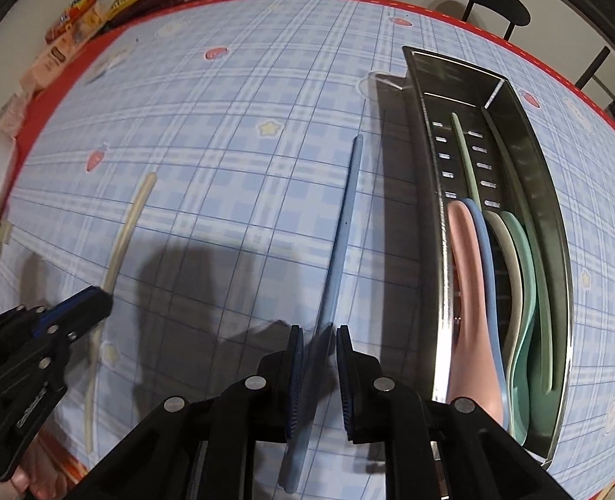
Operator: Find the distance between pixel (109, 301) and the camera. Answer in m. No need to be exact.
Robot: 0.14 m
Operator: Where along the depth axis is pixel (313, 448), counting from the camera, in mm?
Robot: 115 mm
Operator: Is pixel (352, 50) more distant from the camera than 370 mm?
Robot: no
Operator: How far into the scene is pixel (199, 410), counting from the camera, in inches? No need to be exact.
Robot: 3 in
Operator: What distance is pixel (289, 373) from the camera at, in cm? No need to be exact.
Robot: 8 cm
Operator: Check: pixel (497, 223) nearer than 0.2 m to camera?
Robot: yes
